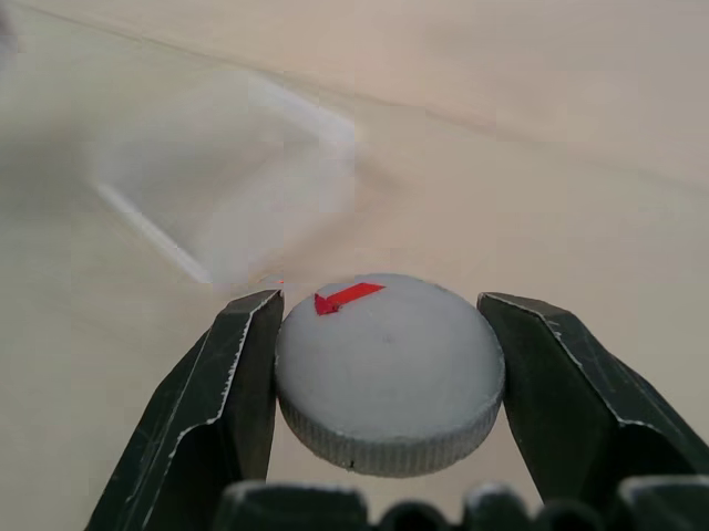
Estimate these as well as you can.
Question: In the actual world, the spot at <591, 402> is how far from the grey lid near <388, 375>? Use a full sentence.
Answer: The spot at <591, 402> and the grey lid near <388, 375> are 32 millimetres apart.

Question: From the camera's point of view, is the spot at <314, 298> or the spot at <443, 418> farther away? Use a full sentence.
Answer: Comparing the spot at <314, 298> and the spot at <443, 418>, the more distant object is the spot at <314, 298>.

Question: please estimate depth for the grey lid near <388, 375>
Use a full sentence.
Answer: The camera depth at the grey lid near <388, 375> is 77 millimetres.

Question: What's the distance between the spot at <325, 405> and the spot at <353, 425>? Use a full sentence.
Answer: Measured in 3D, the distance from the spot at <325, 405> to the spot at <353, 425> is 7 millimetres.

